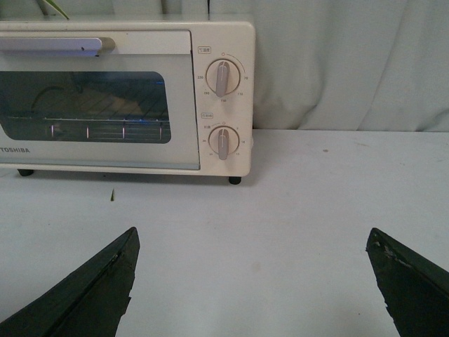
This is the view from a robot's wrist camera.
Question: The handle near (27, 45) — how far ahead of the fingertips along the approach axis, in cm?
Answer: 23.0cm in the pointing direction.

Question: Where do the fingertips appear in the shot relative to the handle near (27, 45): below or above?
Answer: In the shot, the fingertips are below the handle near (27, 45).

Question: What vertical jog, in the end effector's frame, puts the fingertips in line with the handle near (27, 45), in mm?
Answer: It's 40mm up.

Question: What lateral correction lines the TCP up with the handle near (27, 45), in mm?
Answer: Something like 210mm left.

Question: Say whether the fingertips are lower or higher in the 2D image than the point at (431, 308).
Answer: In the 2D image, the fingertips appear higher than the point at (431, 308).

